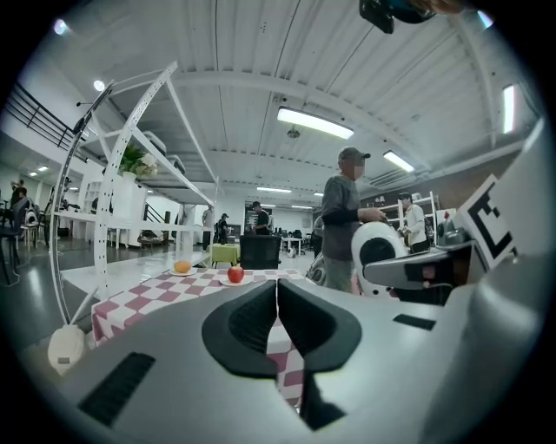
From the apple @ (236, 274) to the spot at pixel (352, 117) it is 2.31 m.
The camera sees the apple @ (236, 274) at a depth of 0.56 m.
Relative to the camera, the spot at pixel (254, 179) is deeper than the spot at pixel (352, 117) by 2.92 m.
